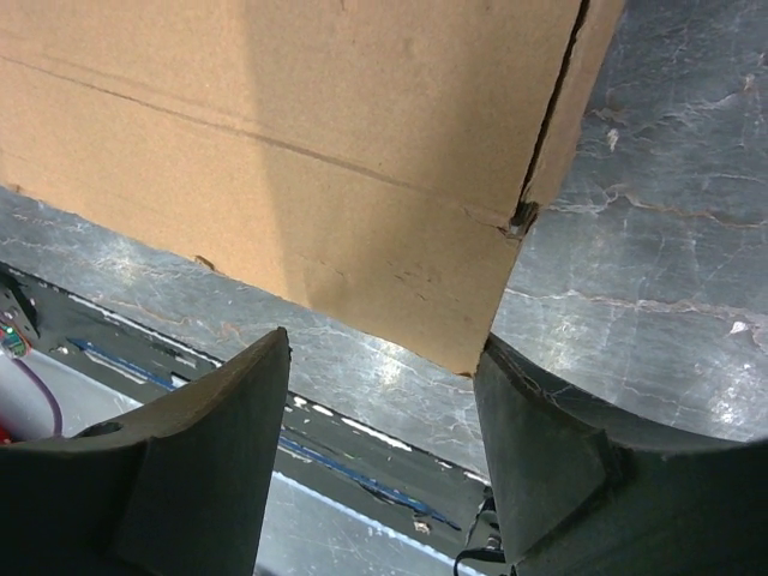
Along the tool axis, the cardboard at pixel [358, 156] sits beyond the tool tip by 0.01 metres.
